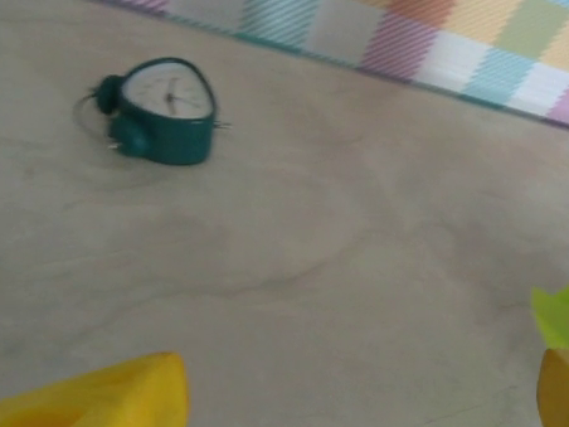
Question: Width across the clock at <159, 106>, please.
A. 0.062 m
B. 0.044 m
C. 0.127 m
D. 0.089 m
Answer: D.

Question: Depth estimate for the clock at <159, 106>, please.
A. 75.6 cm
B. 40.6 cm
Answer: B.

